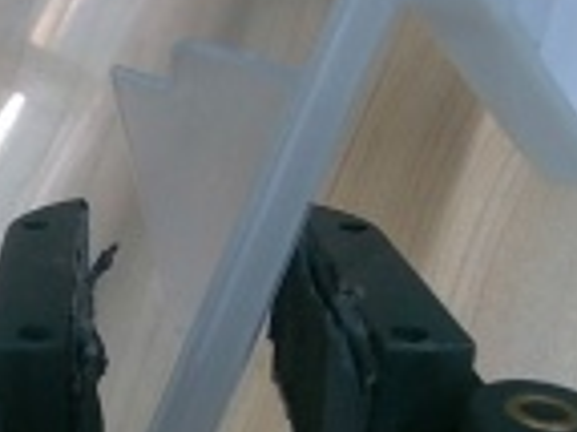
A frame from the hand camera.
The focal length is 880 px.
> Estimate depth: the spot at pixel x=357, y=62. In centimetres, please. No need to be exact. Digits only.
10
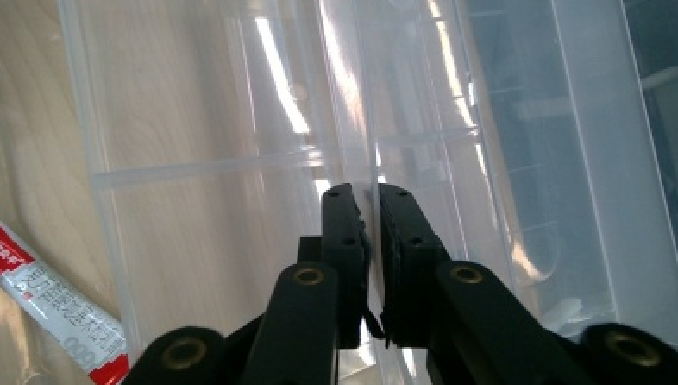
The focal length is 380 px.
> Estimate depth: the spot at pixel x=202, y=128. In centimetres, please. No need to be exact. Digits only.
26
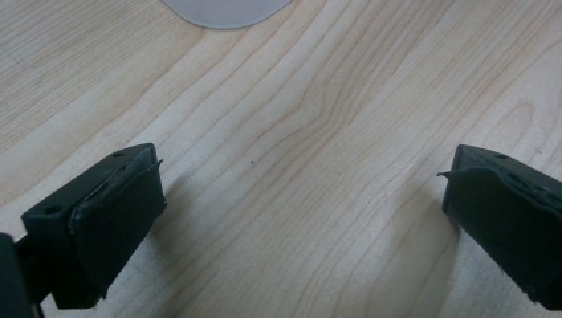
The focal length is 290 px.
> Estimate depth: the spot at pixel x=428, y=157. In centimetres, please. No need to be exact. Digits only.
10
